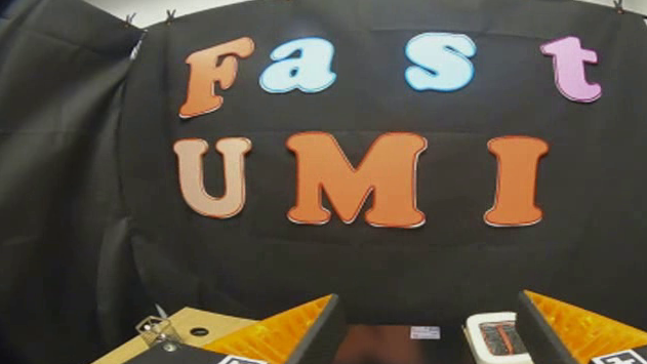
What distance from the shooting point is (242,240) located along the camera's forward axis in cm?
103.8

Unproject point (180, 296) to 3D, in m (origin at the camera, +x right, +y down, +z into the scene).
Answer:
(-0.579, 0.478, 1.141)

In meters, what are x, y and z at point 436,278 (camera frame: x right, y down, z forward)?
(0.301, 0.312, 0.862)

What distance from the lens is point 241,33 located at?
1093 millimetres

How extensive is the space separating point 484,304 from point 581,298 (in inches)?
12.61

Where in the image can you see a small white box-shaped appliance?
[500, 355]

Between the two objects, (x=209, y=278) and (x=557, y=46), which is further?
(x=209, y=278)

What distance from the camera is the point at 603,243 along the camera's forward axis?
0.72 meters

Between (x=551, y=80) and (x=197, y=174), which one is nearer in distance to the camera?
(x=551, y=80)

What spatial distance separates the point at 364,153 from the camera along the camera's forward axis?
932 millimetres

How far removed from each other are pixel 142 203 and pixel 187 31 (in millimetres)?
764

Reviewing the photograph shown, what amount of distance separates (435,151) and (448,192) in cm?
13.5

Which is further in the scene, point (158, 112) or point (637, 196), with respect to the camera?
point (158, 112)

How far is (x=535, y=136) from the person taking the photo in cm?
80.1

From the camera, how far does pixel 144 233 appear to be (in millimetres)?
1160

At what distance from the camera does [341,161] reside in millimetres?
945

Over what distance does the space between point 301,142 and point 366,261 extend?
0.43 metres

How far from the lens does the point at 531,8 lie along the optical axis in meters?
0.83
